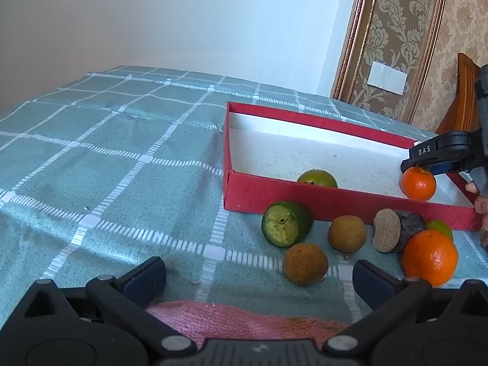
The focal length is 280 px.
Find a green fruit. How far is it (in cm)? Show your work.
Pixel: (287, 222)
Endpoints: (261, 224), (312, 224)
Size in the image = 312 - 261 = 51 px
Physical size ≈ 3.6 cm
Depth = focal length · physical size / size in the image = 280 · 3.6 / 51 = 19.8 cm
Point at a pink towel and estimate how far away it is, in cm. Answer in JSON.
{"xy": [200, 322], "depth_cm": 11.8}
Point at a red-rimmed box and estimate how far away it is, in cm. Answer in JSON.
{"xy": [270, 144], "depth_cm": 33.8}
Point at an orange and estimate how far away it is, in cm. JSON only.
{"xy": [429, 254], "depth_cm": 16.4}
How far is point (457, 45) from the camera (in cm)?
92.2
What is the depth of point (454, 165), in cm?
28.2
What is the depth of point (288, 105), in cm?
53.1
